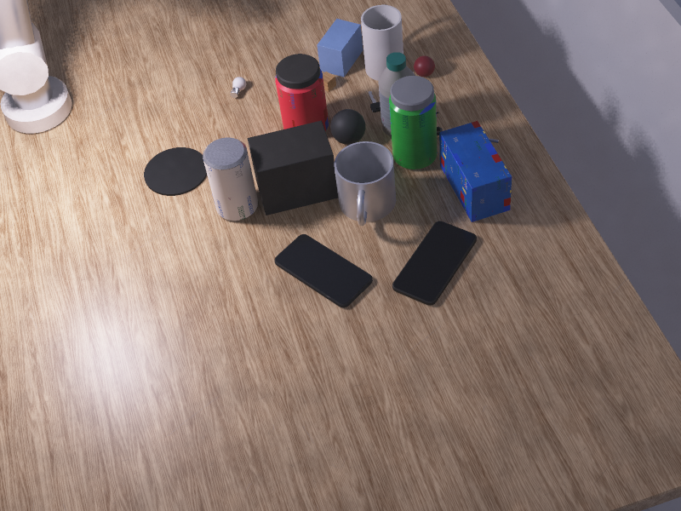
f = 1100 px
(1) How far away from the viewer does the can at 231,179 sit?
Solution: From the lens, the can at 231,179 is about 1.61 metres away.
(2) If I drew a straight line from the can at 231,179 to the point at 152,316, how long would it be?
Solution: The direct distance between the can at 231,179 and the point at 152,316 works out to 0.23 metres.
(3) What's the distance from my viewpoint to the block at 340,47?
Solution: The camera is separated from the block at 340,47 by 1.84 metres.
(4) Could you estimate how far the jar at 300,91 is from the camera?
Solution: In camera coordinates, the jar at 300,91 has a depth of 1.70 metres.
